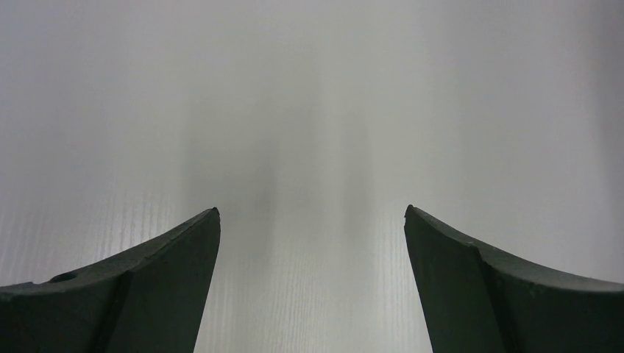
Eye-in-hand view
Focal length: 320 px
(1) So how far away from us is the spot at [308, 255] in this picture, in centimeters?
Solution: 26.0 centimeters
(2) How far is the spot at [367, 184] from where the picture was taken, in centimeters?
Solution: 28.8 centimeters
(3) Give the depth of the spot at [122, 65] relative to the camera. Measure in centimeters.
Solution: 23.4 centimeters
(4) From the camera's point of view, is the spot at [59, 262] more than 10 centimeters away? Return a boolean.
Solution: true
